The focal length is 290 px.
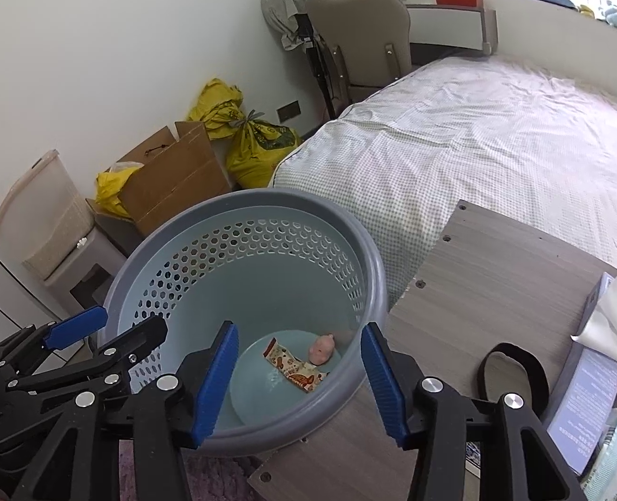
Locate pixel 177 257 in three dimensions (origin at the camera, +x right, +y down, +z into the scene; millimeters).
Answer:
(-154, 8, 318)

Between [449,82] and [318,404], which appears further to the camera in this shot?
[449,82]

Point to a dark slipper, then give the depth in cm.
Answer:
(512, 374), 14.9 cm

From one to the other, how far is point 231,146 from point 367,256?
47.81 inches

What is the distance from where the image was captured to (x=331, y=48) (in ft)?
3.562

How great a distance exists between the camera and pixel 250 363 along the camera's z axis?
0.425 m

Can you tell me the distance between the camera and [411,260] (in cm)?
40.1

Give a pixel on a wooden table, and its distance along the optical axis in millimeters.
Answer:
(488, 270), 207 millimeters

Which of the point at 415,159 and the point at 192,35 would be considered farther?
the point at 192,35

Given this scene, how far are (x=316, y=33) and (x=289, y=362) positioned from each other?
1.371 metres

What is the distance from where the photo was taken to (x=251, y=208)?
32.0 cm

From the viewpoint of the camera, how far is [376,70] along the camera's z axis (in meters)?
1.050

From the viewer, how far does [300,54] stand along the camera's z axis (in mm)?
1376

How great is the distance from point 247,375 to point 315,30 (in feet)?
4.498

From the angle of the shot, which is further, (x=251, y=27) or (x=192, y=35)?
(x=251, y=27)

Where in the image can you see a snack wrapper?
[295, 367]

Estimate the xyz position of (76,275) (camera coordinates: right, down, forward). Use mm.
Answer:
(-738, 78, 706)

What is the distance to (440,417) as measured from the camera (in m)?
0.061

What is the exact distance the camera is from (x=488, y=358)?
0.162 m

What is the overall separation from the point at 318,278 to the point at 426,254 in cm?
16.0
